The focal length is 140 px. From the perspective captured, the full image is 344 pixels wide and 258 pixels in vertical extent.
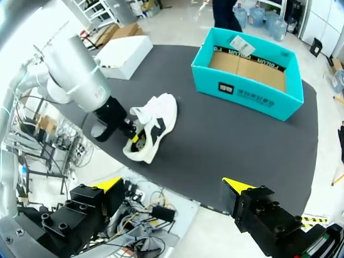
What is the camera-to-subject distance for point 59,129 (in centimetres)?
183.5

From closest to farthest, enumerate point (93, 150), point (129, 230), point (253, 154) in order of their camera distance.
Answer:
point (253, 154) → point (129, 230) → point (93, 150)

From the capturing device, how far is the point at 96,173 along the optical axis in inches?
57.08

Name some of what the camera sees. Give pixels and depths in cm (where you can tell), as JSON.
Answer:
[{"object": "shoe", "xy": [154, 124], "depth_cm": 46.2}, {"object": "shoebox", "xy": [249, 77]}]

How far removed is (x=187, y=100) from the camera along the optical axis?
55.7cm

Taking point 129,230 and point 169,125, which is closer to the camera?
point 169,125

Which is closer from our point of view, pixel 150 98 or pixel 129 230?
pixel 150 98

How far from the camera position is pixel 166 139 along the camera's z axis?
525mm

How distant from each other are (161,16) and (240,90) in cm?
335.2

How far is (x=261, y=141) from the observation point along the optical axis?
1.382ft

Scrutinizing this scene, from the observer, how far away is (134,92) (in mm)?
653

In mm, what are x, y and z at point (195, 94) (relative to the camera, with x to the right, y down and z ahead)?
(97, -147, 557)

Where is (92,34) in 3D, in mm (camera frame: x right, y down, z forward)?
(-3052, -3645, 3604)

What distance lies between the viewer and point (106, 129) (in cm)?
32.8

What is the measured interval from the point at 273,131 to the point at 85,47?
2.111 feet

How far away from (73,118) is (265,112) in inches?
43.17

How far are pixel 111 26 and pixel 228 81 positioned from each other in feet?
10.537

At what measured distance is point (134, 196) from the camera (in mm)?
1077
